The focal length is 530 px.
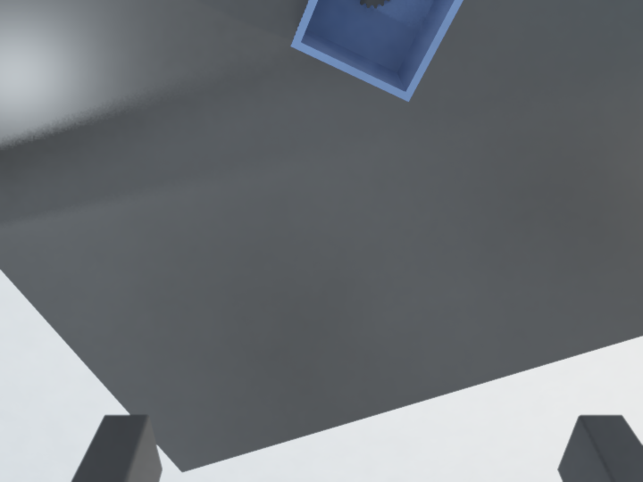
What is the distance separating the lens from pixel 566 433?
5.017 feet

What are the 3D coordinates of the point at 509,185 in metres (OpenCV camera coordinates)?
(0.169, -0.050, 0.479)

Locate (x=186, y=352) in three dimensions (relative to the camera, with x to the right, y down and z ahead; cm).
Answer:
(-14.9, 12.2, 58.7)

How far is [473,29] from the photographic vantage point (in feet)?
1.359

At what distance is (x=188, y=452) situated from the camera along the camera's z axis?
67.0 cm

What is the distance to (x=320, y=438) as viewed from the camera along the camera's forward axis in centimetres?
156.2

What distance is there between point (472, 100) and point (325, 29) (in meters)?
0.134

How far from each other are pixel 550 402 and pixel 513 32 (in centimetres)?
130.7

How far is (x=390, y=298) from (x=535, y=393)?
1.101 m

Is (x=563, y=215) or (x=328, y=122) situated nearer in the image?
(x=328, y=122)

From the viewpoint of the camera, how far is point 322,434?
155.2cm

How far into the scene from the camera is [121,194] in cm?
49.2

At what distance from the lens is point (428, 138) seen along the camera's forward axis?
1.507 ft

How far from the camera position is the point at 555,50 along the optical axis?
42.1 cm

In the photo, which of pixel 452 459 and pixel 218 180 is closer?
pixel 218 180

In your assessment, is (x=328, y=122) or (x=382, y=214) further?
(x=382, y=214)

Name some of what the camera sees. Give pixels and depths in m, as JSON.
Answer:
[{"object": "bin", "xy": [377, 38], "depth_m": 0.416}]

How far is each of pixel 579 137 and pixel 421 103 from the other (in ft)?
0.456
